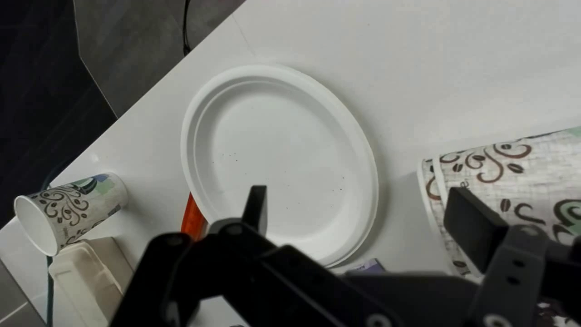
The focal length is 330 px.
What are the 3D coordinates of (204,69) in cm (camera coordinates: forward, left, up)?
(35.9, 9.6, 10.3)

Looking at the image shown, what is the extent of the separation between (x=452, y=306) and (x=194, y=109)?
12.80 inches

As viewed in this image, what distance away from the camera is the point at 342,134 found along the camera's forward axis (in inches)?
11.81

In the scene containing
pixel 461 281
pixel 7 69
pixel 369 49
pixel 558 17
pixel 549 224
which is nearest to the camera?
pixel 461 281

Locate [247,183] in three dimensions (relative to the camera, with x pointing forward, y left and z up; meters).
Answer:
(0.380, 0.052, -0.022)

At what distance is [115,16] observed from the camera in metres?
1.731

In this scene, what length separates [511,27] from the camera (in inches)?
8.70

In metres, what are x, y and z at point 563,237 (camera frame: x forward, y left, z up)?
(0.172, -0.140, -0.037)

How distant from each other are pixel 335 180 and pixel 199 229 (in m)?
0.219

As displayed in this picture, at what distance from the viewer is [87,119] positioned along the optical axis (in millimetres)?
2167

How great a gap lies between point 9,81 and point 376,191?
3122 millimetres

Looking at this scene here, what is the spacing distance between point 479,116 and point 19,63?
2.962m

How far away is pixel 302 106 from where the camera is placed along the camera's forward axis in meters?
0.312

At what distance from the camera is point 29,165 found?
2809mm

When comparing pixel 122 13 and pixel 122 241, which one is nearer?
pixel 122 241

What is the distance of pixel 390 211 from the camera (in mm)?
308

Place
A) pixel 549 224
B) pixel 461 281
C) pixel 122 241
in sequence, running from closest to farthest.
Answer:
1. pixel 461 281
2. pixel 549 224
3. pixel 122 241

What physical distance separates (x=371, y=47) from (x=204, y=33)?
1.414m

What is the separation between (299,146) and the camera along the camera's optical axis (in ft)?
1.080

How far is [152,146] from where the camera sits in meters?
0.441

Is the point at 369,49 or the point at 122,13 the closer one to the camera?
the point at 369,49

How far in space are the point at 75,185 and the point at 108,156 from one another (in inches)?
2.47

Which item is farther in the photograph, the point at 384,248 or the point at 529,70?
the point at 384,248
